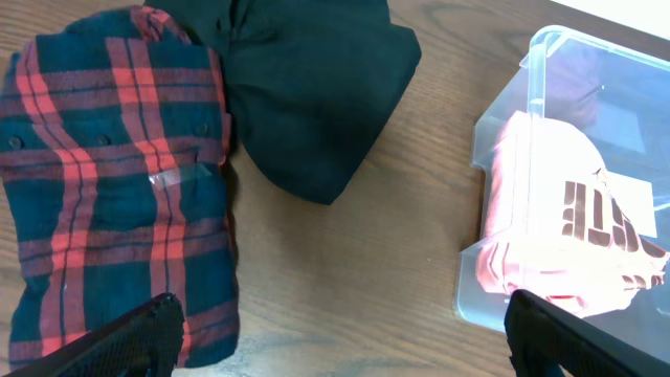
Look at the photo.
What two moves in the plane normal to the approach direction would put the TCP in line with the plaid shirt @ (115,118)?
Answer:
177 millimetres left / 4 millimetres up.
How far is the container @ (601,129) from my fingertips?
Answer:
425 millimetres.
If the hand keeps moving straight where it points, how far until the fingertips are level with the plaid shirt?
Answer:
195 millimetres.
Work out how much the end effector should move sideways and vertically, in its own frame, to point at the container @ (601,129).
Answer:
298 millimetres right / 34 millimetres down.
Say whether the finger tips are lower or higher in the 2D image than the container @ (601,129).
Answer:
Lower.
